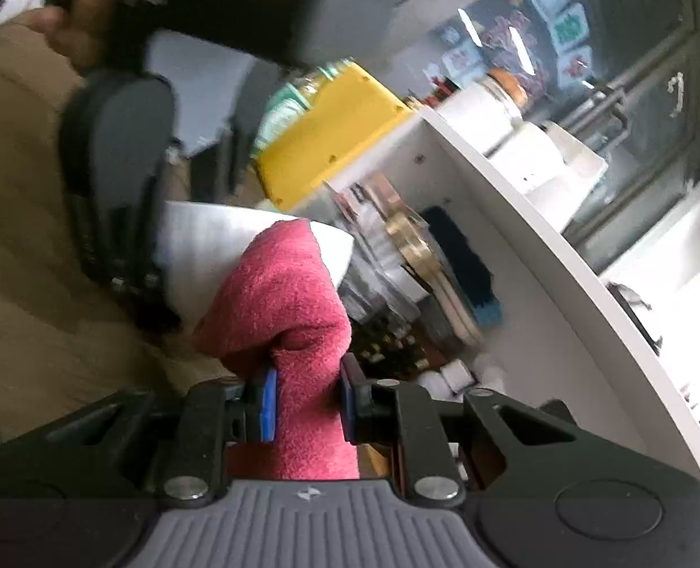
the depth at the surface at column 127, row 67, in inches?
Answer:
4.0 inches
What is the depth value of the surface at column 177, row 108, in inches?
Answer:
4.8 inches
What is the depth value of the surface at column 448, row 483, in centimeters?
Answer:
5.9 centimeters
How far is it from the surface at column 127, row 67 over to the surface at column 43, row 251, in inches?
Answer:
4.9 inches
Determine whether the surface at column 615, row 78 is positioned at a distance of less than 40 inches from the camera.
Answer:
no
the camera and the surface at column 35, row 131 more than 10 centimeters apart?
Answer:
yes
